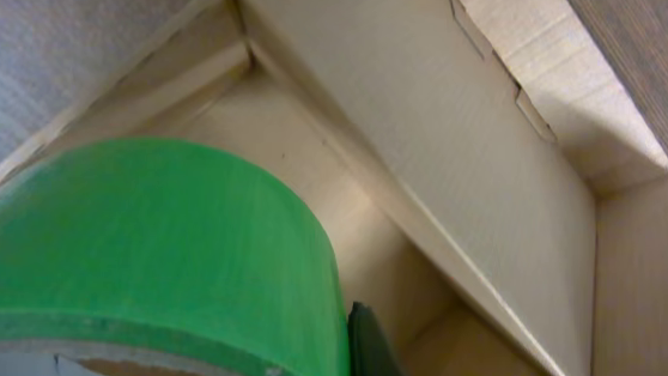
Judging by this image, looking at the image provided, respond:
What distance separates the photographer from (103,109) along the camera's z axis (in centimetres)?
12.4

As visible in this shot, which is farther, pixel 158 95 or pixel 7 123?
pixel 7 123

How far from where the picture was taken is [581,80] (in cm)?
19.8

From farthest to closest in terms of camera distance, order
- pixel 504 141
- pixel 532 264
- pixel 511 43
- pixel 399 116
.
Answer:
pixel 511 43 → pixel 504 141 → pixel 532 264 → pixel 399 116

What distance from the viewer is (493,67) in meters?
0.203

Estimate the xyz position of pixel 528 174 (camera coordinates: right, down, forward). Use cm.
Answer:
(9.3, -0.7, 18.4)

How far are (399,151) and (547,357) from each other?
92 mm

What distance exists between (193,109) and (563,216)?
7.77 inches

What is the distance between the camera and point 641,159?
8.11 inches

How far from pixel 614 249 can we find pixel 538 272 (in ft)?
0.223

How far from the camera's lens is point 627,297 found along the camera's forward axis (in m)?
0.169

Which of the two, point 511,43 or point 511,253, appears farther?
point 511,43

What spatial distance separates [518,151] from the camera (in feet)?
0.611

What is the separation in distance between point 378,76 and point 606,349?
143 millimetres

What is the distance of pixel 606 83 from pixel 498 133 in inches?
2.70

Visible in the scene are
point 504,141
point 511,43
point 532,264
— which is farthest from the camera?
point 511,43

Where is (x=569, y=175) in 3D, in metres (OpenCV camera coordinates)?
(0.132, -0.007, 0.216)

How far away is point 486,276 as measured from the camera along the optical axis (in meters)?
0.136

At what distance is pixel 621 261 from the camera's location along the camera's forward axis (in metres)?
0.184

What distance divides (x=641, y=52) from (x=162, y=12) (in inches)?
11.04

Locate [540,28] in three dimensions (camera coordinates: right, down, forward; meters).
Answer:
(0.104, -0.081, 0.193)

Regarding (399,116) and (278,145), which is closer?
(399,116)

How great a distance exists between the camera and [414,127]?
14.0 cm
